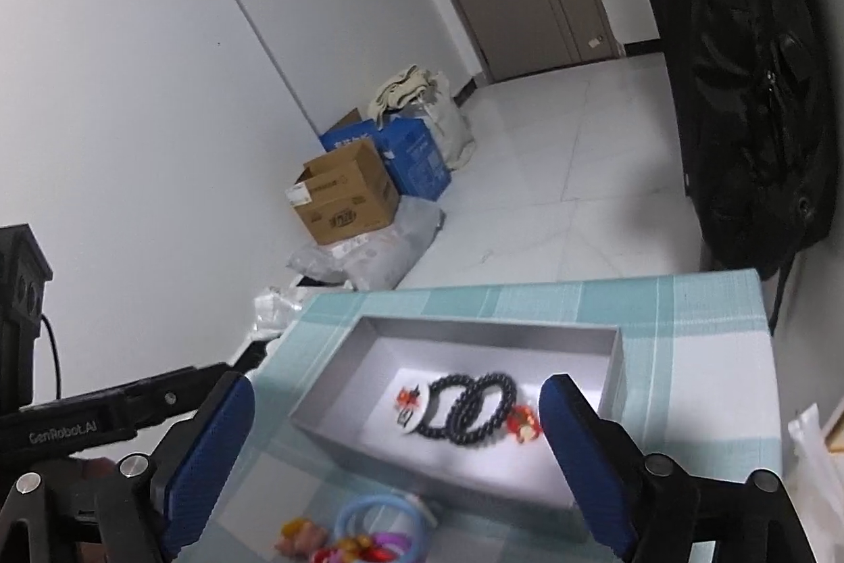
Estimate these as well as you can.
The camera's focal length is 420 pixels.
With the black bag at x=742, y=196 as reference, camera depth of the box at x=344, y=193: farther.
With the white plastic bag at x=374, y=260 as reference, camera depth of the black bag at x=742, y=196: closer.
Left/right direction to push the black bag at x=742, y=196 to the box at x=344, y=193: left.
Since the black bag at x=742, y=196 won't move, the white plastic bag at x=374, y=260 must go to the right in the image to meet it.
